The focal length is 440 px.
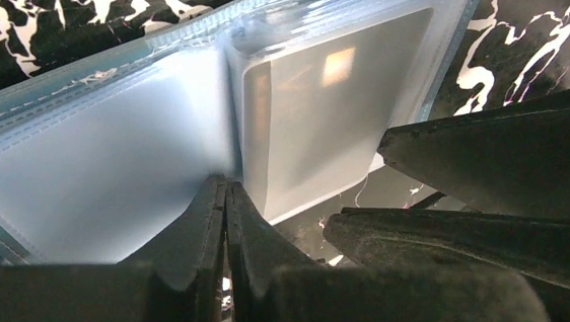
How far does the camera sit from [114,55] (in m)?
0.090

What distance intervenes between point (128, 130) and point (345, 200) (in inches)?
5.45

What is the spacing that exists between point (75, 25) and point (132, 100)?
0.021 meters

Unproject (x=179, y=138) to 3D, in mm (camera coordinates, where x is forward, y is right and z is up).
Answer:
(113, -28, 6)

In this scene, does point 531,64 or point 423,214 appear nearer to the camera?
point 423,214

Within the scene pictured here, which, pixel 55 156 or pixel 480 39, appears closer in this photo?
pixel 55 156

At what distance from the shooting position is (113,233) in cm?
12.4

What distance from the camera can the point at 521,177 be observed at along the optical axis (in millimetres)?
146

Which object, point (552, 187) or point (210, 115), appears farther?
point (552, 187)

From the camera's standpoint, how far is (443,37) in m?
0.148

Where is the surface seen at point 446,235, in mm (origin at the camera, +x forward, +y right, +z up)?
(111, 38, -18)

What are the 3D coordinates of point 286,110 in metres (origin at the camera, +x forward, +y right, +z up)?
(0.124, 0.000, 0.014)

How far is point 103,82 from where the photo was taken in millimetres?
92

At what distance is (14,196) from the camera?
9.5cm

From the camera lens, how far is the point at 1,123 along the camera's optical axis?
0.085 meters

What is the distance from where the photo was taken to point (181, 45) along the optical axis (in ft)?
0.316

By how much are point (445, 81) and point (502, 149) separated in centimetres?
4.8

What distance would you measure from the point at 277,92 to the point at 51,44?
0.056 meters

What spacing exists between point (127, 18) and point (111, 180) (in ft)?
0.141

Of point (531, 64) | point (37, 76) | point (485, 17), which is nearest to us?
point (37, 76)

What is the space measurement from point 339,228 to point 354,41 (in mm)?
55

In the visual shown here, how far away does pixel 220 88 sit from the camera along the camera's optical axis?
109 mm

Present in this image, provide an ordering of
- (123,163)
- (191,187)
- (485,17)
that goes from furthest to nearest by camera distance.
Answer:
1. (485,17)
2. (191,187)
3. (123,163)
